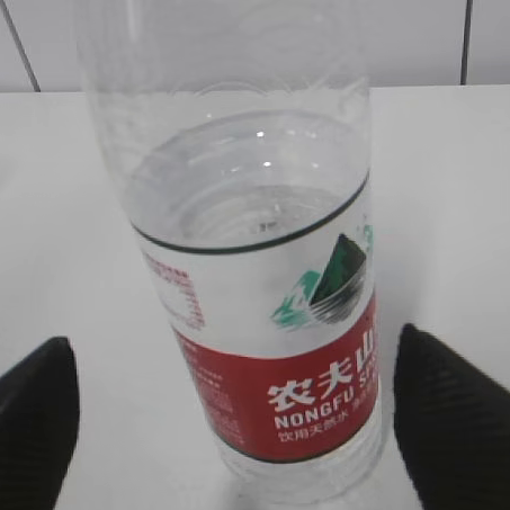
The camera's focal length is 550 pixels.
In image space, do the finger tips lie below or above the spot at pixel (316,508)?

above

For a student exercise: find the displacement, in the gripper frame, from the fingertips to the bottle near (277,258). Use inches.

0.4 inches to the right, 0.8 inches up and 0.5 inches forward

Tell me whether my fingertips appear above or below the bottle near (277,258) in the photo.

below

